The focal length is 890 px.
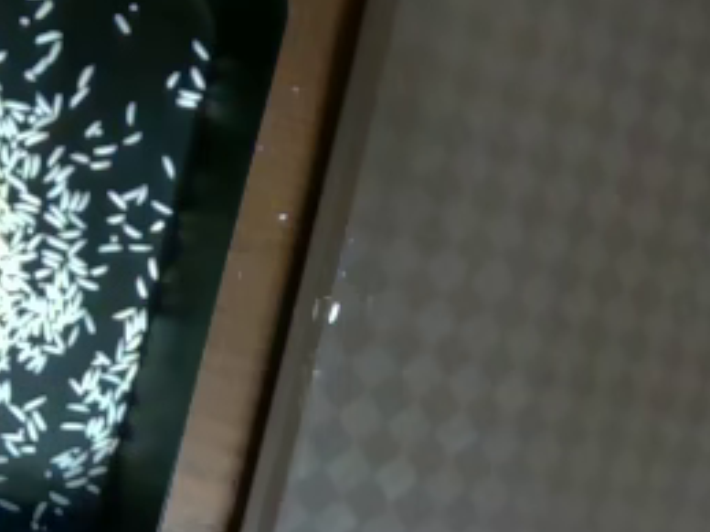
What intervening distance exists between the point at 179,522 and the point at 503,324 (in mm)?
124

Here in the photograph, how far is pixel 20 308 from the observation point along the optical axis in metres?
0.246

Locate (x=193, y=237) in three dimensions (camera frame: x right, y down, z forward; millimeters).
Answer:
(-47, -8, 257)

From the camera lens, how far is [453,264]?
0.295 m

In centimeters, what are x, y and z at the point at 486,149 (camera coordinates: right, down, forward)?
(4.3, -3.8, 29.7)

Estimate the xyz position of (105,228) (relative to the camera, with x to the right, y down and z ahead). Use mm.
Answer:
(-71, -10, 254)

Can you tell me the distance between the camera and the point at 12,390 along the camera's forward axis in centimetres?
24.6

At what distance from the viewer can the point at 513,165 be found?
0.301m

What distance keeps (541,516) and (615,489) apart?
0.104 feet

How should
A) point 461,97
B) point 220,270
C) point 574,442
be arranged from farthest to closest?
point 574,442 → point 461,97 → point 220,270

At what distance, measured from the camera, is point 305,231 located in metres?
0.278

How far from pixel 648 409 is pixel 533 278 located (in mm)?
70

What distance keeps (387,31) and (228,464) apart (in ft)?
0.467

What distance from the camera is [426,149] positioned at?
289mm

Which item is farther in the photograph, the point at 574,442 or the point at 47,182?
the point at 574,442

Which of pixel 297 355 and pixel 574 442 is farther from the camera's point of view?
pixel 574 442

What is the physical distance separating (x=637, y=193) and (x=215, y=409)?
0.166m

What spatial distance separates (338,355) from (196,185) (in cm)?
6.9

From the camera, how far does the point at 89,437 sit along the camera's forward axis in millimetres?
254

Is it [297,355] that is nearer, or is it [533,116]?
[297,355]

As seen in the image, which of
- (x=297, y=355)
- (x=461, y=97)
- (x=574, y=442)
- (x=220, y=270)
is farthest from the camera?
(x=574, y=442)

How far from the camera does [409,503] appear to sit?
0.293 meters

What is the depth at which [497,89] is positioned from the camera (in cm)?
29.8
